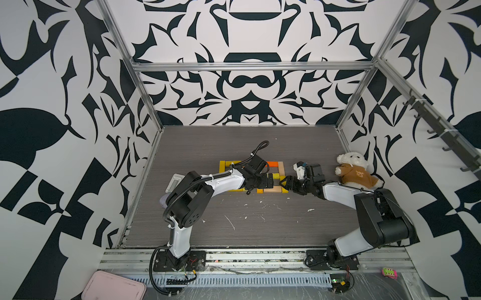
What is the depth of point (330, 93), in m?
1.097
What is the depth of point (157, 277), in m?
0.720
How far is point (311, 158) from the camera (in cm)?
107.4
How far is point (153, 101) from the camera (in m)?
1.124
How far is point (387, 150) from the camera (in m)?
0.874
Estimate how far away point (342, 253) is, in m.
0.633
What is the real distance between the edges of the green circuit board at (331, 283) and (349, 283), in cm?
6.6
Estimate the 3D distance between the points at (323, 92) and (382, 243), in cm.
85.2
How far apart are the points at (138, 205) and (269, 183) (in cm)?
63.9
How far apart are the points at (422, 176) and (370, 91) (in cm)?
50.8
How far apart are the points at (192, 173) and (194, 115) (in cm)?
73.9
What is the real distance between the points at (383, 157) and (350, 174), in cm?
16.8
